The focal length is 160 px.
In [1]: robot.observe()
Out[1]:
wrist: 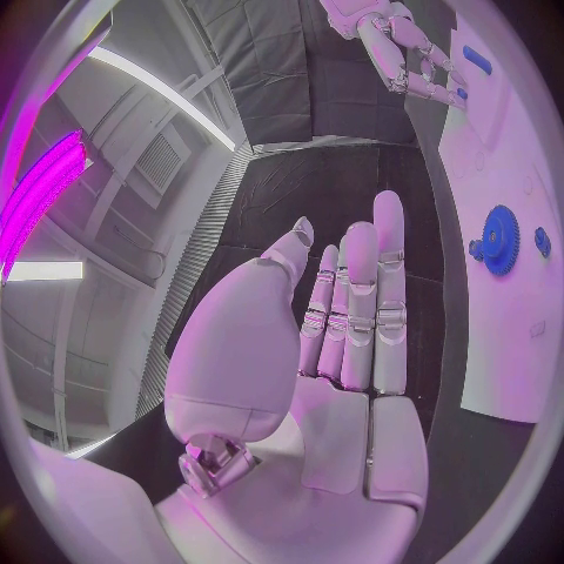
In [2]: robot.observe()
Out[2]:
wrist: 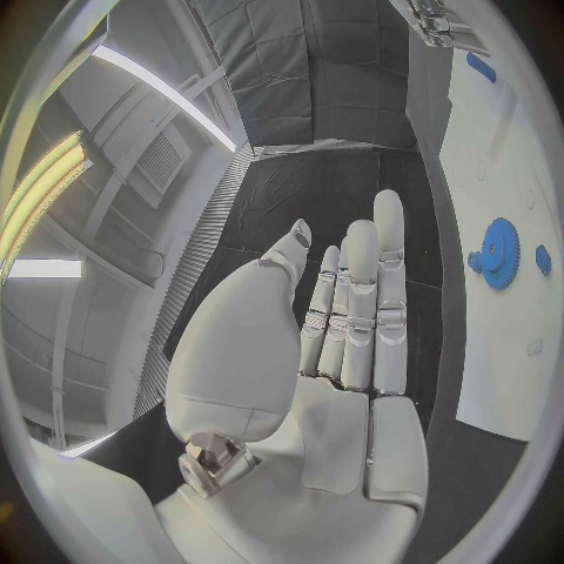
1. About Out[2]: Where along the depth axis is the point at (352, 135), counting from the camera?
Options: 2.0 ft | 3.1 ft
3.1 ft
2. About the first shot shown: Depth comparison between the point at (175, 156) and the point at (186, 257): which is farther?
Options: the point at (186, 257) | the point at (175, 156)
the point at (175, 156)
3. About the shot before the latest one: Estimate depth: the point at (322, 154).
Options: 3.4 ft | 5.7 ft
3.4 ft
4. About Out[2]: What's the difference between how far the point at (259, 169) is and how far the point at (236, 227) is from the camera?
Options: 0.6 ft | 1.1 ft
0.6 ft
